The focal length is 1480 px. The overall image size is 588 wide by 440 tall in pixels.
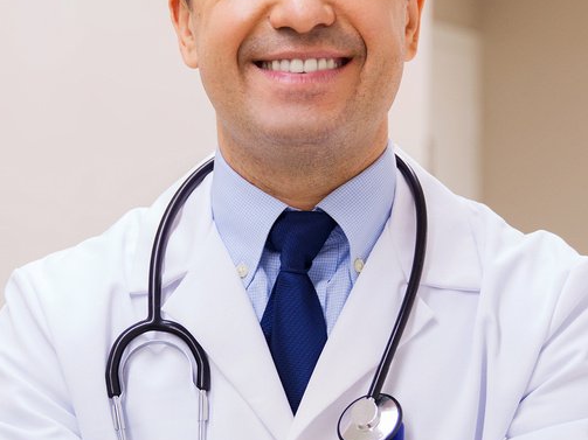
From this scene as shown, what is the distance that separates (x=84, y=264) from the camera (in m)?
1.59

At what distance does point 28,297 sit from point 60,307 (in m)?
0.05

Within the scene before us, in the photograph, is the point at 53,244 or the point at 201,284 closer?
the point at 201,284

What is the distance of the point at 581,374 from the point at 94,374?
49 cm

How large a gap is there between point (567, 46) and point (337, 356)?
5.55 meters

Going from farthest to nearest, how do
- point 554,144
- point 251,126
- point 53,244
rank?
point 554,144 → point 53,244 → point 251,126

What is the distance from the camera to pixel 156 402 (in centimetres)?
148

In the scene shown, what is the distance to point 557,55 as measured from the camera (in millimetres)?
6843

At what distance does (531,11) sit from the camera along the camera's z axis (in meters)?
6.90

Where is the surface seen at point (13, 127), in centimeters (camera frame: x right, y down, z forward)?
(-56, -18, 292)

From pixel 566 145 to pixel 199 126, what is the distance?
3.58m

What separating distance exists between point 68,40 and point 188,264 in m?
1.60

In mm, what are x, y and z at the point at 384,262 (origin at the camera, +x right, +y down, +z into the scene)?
(93, 44, 1543)

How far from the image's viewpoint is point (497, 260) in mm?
1556

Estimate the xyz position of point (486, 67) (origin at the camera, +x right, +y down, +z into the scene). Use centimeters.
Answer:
(90, -72, 700)

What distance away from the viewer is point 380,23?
4.70 ft

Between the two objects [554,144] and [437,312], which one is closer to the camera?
[437,312]

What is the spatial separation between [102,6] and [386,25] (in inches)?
71.4

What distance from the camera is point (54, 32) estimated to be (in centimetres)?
302

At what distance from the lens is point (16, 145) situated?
2.94 metres

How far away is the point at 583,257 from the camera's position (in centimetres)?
154

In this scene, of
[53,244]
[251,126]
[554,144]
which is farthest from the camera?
[554,144]
